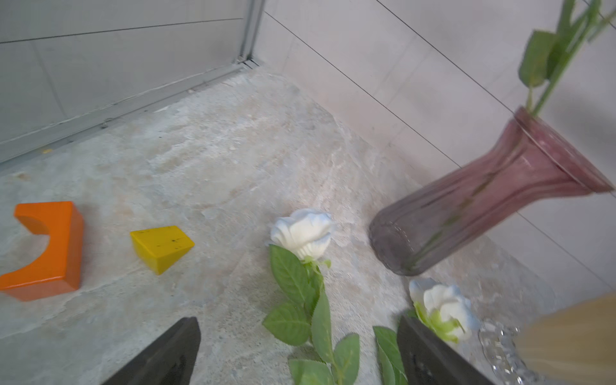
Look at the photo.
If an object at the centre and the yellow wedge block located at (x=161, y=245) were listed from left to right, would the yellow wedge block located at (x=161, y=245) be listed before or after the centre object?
Before.

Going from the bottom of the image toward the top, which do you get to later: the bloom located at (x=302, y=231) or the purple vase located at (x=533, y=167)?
The purple vase.

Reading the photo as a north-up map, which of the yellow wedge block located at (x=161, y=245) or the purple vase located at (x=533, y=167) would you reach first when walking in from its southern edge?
The yellow wedge block.

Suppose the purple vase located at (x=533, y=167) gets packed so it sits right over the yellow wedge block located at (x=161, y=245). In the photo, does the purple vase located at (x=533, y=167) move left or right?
Left.

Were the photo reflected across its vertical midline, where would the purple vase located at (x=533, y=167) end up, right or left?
Left.

